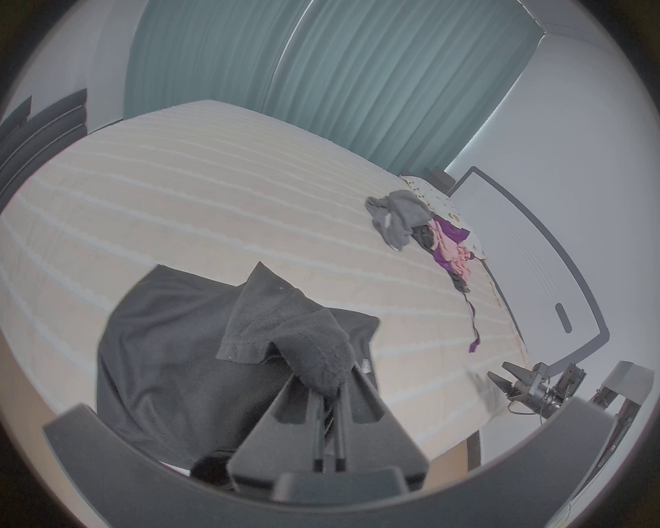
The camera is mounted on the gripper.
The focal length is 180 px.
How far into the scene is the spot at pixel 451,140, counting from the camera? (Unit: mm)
1211 mm
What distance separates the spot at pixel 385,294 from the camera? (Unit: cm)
34.6 cm
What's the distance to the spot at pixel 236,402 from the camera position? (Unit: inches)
4.9 in
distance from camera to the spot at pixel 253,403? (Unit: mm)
130 mm
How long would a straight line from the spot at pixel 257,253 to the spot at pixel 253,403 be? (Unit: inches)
8.0 in
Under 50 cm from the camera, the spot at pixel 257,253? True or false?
true
